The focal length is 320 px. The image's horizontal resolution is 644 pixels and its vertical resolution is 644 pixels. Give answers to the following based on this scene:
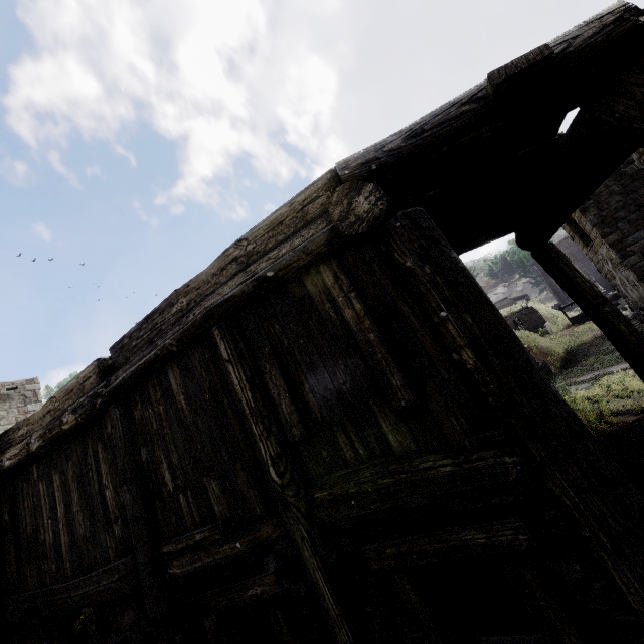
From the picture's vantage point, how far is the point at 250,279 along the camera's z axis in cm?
373

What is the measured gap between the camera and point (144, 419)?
14.9 ft

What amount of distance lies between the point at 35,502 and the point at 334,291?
6725 mm

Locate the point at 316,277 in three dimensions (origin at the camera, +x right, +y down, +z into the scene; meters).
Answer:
(-0.06, -0.48, 3.44)

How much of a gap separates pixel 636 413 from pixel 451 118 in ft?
31.4

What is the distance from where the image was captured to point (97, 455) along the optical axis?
5.00m

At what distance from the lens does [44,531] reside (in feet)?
18.0

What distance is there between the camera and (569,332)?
2634 centimetres

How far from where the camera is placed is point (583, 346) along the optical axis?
848 inches

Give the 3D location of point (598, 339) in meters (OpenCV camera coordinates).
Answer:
(18.62, 1.19, 21.70)

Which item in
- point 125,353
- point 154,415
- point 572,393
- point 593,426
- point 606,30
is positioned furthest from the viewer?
point 572,393

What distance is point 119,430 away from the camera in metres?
4.60

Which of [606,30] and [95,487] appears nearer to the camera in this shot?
[606,30]

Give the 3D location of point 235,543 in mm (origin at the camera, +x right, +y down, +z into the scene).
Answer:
(-981, 2529, 3670)

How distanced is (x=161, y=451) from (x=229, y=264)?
2.66m

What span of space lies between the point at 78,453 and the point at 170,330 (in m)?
2.92

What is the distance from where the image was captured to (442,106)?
9.48ft

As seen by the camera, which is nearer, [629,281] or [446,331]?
[446,331]

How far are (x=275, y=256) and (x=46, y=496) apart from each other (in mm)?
5991

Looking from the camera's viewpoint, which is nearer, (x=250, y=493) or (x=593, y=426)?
(x=250, y=493)

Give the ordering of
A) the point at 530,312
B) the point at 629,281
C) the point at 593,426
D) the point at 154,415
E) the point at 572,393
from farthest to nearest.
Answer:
the point at 530,312, the point at 629,281, the point at 572,393, the point at 593,426, the point at 154,415

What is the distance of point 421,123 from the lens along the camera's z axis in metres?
2.93

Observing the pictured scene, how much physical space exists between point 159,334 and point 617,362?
17987 mm
